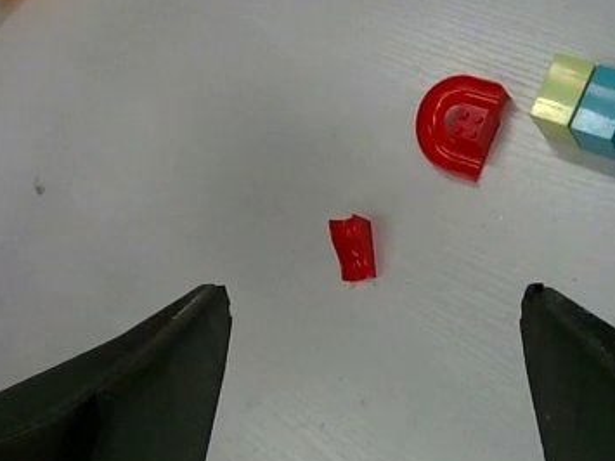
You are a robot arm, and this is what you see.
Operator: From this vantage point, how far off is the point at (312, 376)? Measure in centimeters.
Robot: Roughly 36.8 cm.
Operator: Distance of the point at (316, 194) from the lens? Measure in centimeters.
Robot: Roughly 38.9 cm.
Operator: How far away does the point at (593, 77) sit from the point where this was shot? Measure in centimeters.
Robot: Roughly 28.6 cm.
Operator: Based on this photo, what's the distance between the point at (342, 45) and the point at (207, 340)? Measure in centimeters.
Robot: Roughly 29.4 cm.
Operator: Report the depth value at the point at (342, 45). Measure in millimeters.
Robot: Roughly 400 mm.
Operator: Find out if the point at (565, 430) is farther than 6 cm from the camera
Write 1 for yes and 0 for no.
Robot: 1
